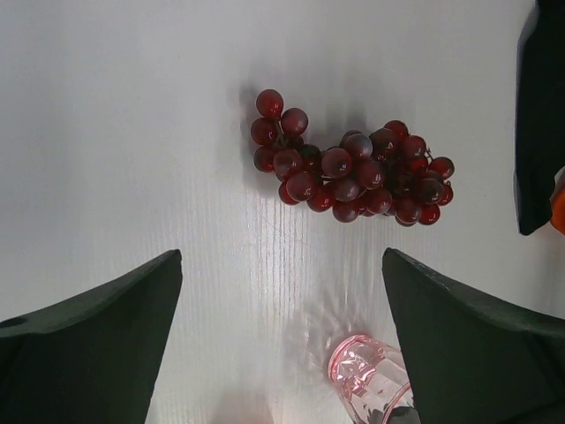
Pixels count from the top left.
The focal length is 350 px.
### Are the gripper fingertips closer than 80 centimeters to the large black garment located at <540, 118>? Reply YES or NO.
YES

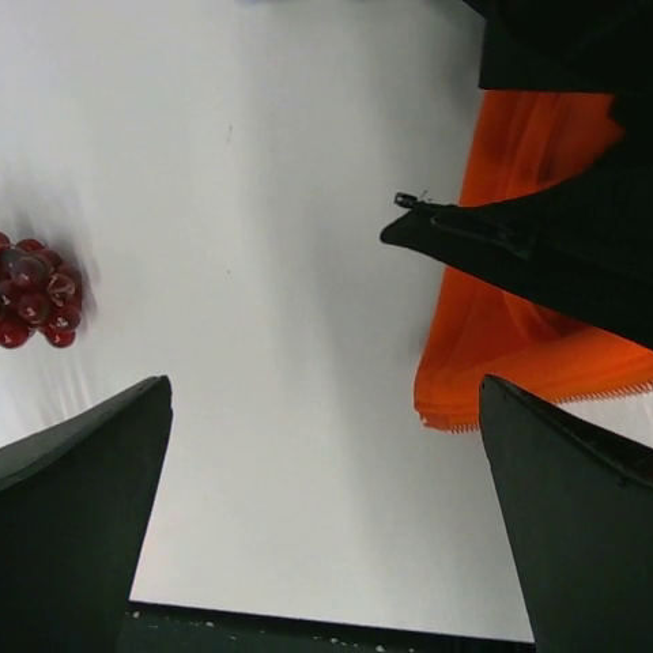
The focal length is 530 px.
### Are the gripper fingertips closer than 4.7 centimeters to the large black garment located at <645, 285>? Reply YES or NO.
NO

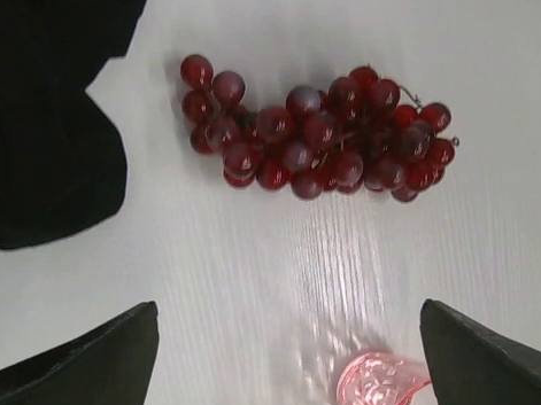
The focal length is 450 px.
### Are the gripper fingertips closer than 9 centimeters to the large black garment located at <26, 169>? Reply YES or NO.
NO

